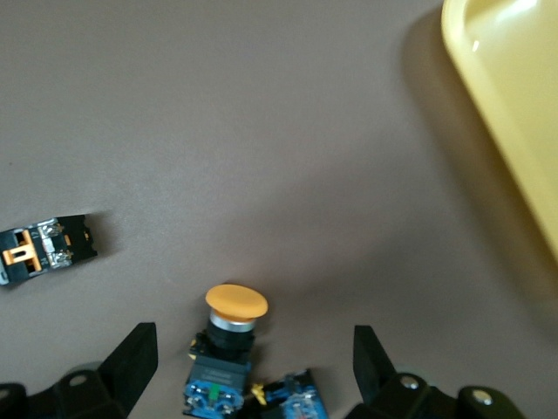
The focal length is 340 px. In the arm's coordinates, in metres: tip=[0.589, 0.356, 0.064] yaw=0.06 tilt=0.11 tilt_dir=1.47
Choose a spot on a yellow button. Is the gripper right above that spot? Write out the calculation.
Yellow button: at (239, 303)
Spot straight below the gripper: (261, 308)
Offset right in the image ≈ -0.014 m
Offset up in the image ≈ 0.004 m
Image right, in the arm's axes = (cos(yaw), sin(yaw)) = (cos(0.06), sin(0.06)) = (0.998, 0.060)
Image up, in the arm's axes = (-sin(yaw), cos(yaw)) = (-0.060, 0.998)
Move = offset right × image right + offset up × image up = -0.014 × (0.998, 0.060) + 0.004 × (-0.060, 0.998) = (-0.014, 0.003) m
Goal = tip + move = (0.589, 0.356) + (-0.014, 0.003) = (0.575, 0.359) m
Length of the move = √((-0.014)² + 0.003²) = 0.014 m
Lined up (within 0.02 m)? 0.014 < 0.02, so yes
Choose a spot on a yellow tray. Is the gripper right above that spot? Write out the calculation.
Yellow tray: at (500, 41)
Spot straight below the gripper: (261, 308)
Offset right in the image ≈ 0.166 m
Offset up in the image ≈ 0.173 m
Image right, in the arm's axes = (cos(yaw), sin(yaw)) = (cos(0.06), sin(0.06)) = (0.998, 0.060)
Image up, in the arm's axes = (-sin(yaw), cos(yaw)) = (-0.060, 0.998)
Move = offset right × image right + offset up × image up = 0.166 × (0.998, 0.060) + 0.173 × (-0.060, 0.998) = (0.155, 0.183) m
Goal = tip + move = (0.589, 0.356) + (0.155, 0.183) = (0.744, 0.539) m
Length of the move = √(0.155² + 0.183²) = 0.240 m
Lined up (within 0.02 m)? 0.240 ≥ 0.02, so no
